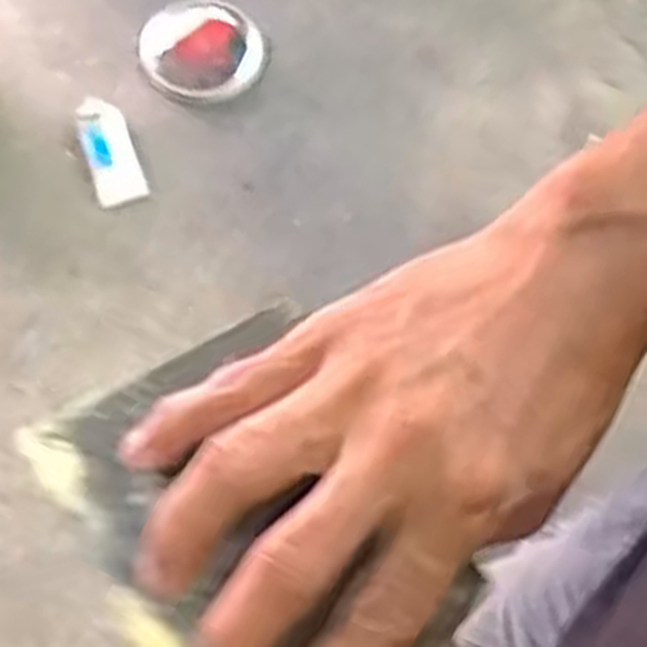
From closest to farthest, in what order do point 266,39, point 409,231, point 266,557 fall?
point 266,557 → point 409,231 → point 266,39

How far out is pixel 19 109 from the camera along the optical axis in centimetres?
163.5

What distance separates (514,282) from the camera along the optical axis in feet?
1.16

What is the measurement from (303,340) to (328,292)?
1.12 meters

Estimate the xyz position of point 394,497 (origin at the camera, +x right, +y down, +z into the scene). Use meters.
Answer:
(0.019, 0.047, 0.331)

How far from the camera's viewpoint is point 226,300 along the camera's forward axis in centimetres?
148.1

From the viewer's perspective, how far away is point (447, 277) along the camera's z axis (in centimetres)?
36.4

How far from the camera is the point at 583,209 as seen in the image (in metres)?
0.36

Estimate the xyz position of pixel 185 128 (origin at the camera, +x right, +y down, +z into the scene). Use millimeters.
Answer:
(-172, -244, 1590)

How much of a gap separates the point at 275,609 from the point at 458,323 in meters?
0.09

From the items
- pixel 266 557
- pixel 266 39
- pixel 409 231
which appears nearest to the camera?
pixel 266 557

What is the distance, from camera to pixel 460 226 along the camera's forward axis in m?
1.52

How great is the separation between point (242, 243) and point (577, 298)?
114.5 centimetres

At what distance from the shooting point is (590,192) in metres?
0.36

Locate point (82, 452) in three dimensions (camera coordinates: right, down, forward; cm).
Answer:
(-7.6, 4.1, 39.5)

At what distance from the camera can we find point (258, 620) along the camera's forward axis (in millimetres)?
328

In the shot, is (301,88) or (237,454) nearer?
(237,454)

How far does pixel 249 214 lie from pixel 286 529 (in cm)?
118.1

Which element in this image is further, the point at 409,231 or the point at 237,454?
the point at 409,231

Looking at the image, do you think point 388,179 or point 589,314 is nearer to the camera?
point 589,314

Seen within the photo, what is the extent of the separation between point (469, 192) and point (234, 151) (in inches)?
11.81

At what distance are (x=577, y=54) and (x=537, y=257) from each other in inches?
51.09

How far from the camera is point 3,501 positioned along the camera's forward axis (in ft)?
4.84
